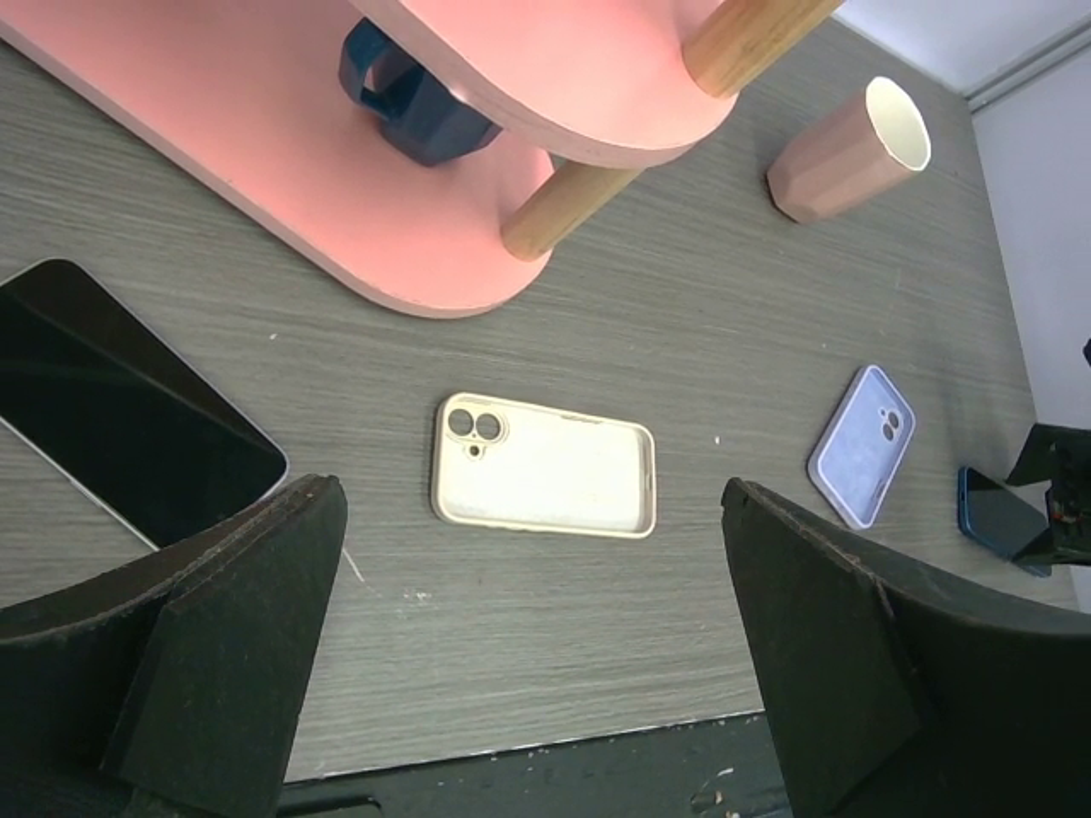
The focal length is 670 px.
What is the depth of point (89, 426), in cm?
29.7
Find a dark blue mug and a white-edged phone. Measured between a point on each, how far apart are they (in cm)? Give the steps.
Dark blue mug: pixel (409, 94), depth ≈ 33.2 cm
White-edged phone: pixel (120, 409), depth ≈ 30.5 cm
Difference across the image ≈ 20.3 cm
Depth difference = 33.2 - 30.5 = 2.7 cm
Total distance = √(difference across the image² + depth difference²) = √(20.3² + 2.7²) = 20.5 cm
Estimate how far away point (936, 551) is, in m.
0.60
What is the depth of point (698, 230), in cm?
53.8
